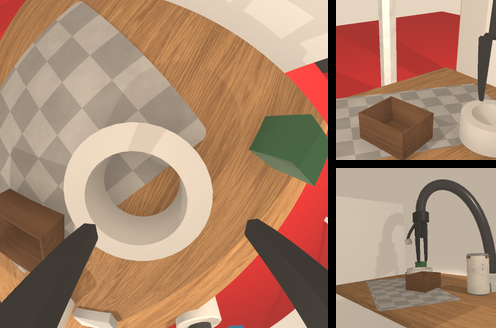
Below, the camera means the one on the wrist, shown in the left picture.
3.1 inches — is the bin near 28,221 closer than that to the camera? no
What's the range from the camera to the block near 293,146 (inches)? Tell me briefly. The depth of the block near 293,146 is 3.8 inches.
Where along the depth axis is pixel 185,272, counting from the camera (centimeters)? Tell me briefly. Looking through the camera, pixel 185,272 is about 19.2 centimeters away.
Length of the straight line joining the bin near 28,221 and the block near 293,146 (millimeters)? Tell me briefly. The real-world distance between the bin near 28,221 and the block near 293,146 is approximately 254 millimeters.
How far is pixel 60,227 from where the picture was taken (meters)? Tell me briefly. In camera coordinates, pixel 60,227 has a depth of 0.158 meters.
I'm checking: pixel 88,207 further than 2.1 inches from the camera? yes
